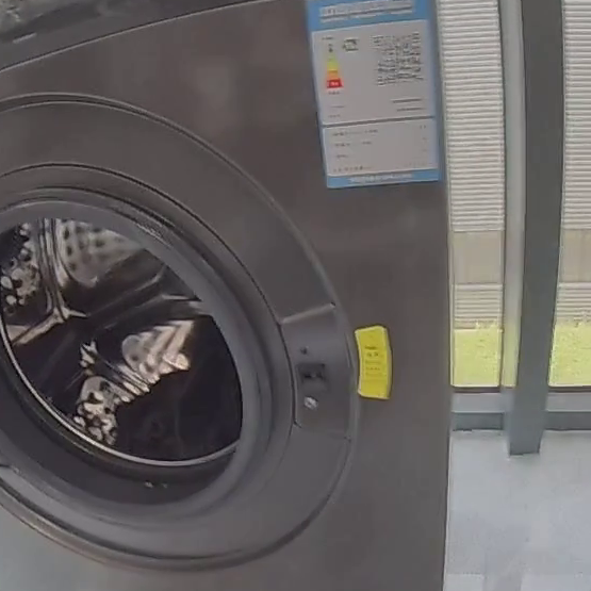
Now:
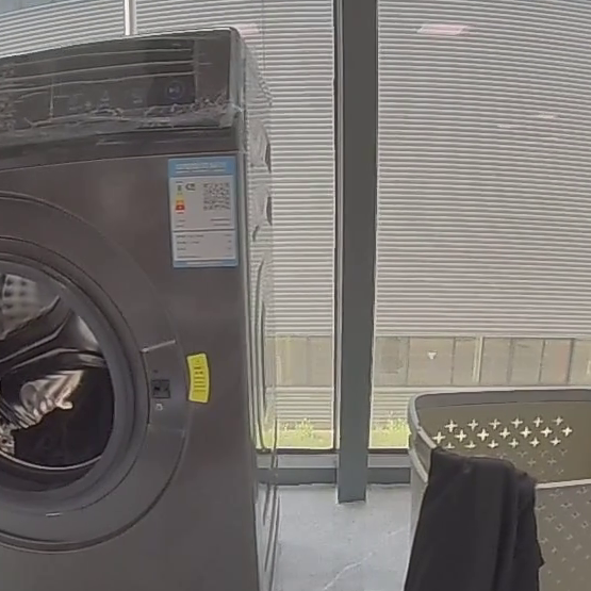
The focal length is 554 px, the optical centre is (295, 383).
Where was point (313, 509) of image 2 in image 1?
[478, 465]
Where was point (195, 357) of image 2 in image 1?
[367, 332]
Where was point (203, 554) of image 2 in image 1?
[372, 582]
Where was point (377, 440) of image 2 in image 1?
[552, 376]
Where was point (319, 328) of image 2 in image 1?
[486, 242]
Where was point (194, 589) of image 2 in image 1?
out of view
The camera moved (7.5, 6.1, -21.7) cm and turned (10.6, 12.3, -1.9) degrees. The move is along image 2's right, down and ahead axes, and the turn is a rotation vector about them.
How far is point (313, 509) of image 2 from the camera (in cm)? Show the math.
In image 1: (478, 465)
Lens distortion: too large to triangulate
Estimated depth ≈ 120.4 cm
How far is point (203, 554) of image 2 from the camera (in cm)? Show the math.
In image 1: (372, 582)
Lens distortion: too large to triangulate
Estimated depth ≈ 67.6 cm
